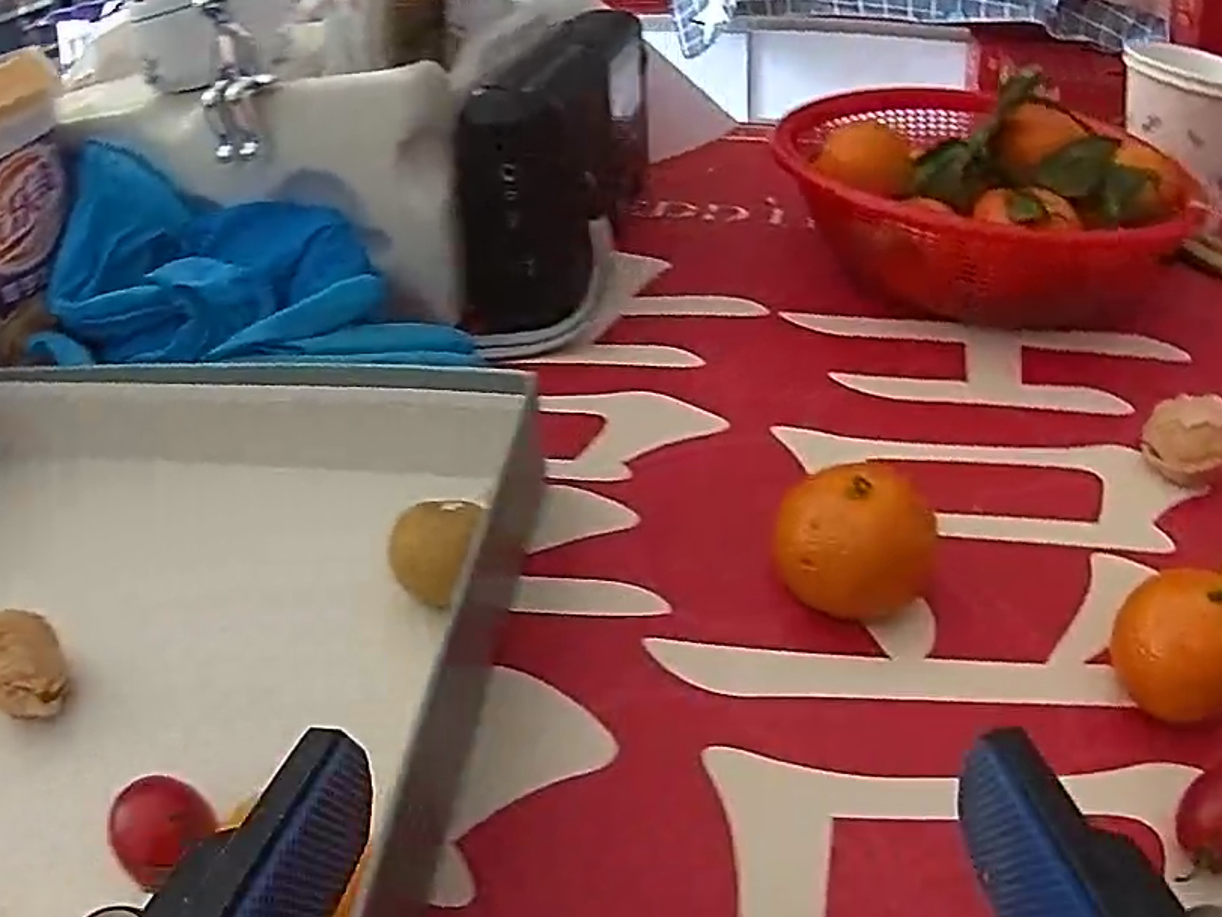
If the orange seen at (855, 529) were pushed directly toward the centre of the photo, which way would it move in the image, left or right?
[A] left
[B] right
[A]
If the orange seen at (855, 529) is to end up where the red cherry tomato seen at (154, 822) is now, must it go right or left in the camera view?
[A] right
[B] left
[B]
